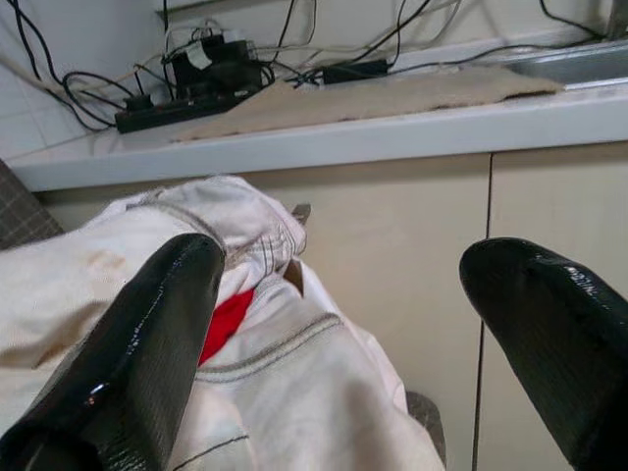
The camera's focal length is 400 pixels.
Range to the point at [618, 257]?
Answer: Around 15.0 in.
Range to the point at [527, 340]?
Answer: Around 3.1 in.
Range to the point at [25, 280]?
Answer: Around 7.2 in.
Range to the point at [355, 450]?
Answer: Around 6.7 in.
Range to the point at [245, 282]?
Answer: Around 11.5 in.
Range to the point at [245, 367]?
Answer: Around 8.7 in.
